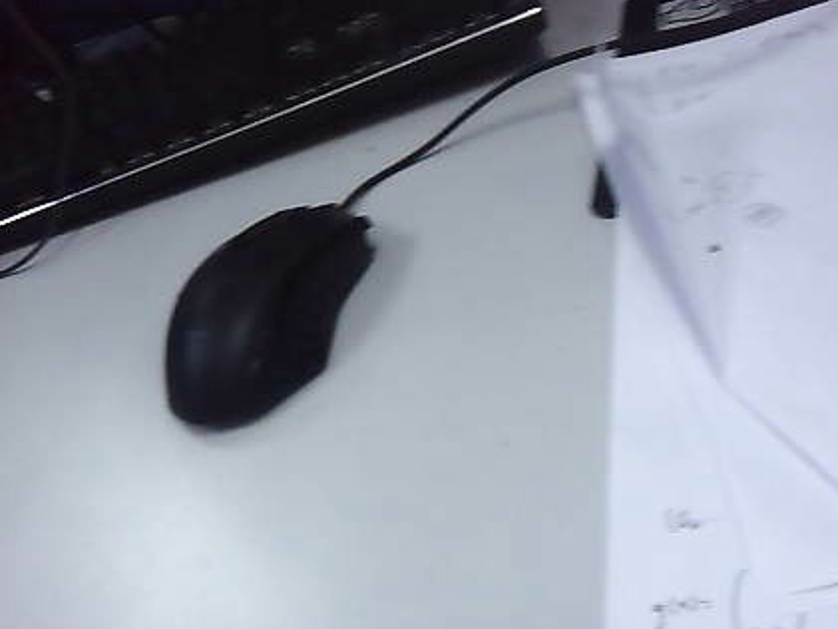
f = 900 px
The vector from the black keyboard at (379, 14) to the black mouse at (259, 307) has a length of 0.230m.
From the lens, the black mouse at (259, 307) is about 0.334m away.
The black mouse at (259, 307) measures 0.062m across.
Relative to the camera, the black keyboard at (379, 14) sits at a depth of 0.489m.
